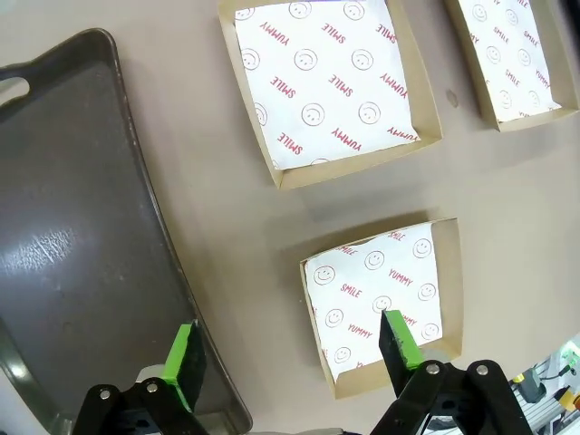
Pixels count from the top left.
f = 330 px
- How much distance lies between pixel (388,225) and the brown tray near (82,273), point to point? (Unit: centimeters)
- 27.3 centimeters
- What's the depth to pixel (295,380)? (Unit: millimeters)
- 293 millimeters
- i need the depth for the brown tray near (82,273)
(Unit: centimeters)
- 25.3 centimeters
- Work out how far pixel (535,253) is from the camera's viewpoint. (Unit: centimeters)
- 28.5 centimeters
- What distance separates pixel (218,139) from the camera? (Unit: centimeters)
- 24.2 centimeters
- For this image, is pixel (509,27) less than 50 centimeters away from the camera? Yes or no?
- yes
